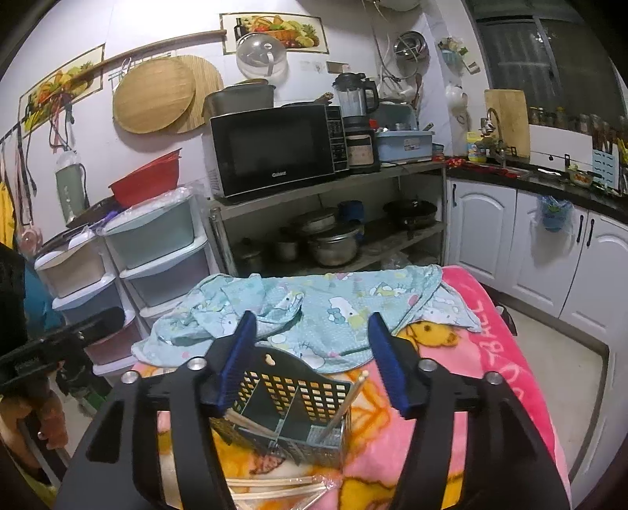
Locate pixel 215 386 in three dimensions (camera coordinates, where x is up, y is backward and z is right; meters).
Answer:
(-0.042, -0.065, -0.031)

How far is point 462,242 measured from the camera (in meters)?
1.203

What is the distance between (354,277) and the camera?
2.027 feet

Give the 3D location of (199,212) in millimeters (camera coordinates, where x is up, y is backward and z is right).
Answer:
(148, -717, -365)

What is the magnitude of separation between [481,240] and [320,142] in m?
1.004

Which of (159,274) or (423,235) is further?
(423,235)

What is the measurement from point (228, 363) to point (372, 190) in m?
1.434

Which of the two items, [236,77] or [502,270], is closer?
[236,77]

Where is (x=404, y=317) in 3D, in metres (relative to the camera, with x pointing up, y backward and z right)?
(-0.117, -0.435, 0.180)

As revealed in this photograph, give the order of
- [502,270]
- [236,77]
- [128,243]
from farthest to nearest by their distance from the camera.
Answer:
[502,270], [236,77], [128,243]

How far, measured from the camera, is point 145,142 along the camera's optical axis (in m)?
0.752

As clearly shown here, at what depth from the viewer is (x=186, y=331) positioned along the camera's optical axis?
451 millimetres

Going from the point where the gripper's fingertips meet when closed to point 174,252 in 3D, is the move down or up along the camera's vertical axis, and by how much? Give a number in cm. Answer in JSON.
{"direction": "up", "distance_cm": 5.2}

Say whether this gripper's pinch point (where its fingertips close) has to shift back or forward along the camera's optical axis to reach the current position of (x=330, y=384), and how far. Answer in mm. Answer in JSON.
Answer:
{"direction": "forward", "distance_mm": 99}

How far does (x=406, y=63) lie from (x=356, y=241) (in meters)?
1.339

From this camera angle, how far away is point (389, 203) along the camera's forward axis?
136.5cm

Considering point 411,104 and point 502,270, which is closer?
point 502,270

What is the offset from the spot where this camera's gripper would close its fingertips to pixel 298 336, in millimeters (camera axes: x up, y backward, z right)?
(-110, -302, -25)

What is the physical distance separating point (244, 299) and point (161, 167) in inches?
19.03

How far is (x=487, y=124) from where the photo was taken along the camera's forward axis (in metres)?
0.913

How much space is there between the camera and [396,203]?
1.340 m

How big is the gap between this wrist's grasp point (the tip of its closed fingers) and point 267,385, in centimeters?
18.6

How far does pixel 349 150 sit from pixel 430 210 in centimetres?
62.5

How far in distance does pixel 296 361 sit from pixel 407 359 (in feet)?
0.550

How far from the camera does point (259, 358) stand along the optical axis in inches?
9.46

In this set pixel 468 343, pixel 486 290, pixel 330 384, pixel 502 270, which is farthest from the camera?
pixel 486 290

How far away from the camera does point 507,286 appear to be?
3.266 ft
